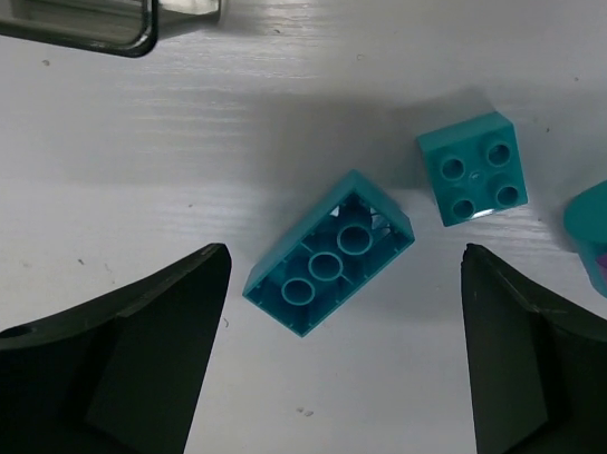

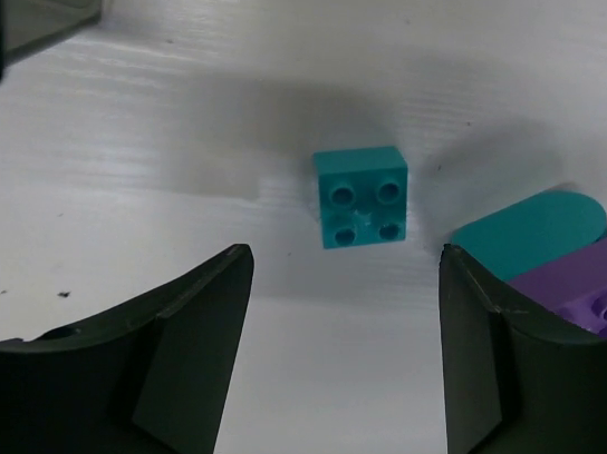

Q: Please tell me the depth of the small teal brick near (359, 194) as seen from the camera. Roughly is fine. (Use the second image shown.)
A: 6 in.
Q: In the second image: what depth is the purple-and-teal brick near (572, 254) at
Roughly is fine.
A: 6 in.
